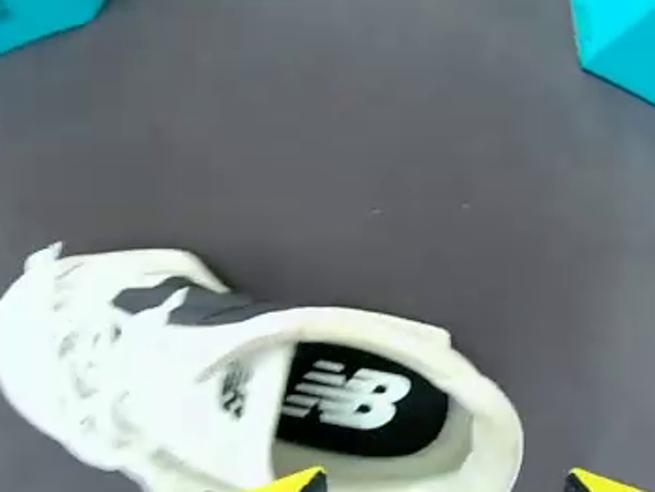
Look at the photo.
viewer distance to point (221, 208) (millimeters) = 230
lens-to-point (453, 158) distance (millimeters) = 235
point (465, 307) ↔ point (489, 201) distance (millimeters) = 70
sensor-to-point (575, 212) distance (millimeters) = 231
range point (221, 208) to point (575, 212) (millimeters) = 229
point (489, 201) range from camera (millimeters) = 231
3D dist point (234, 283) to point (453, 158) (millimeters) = 151
